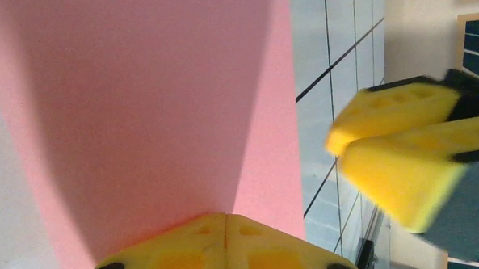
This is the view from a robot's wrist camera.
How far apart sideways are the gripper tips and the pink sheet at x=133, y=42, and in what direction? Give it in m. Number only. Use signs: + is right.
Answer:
-0.032
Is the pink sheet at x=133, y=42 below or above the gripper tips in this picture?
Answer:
above
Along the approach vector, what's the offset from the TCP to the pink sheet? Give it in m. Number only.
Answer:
0.044
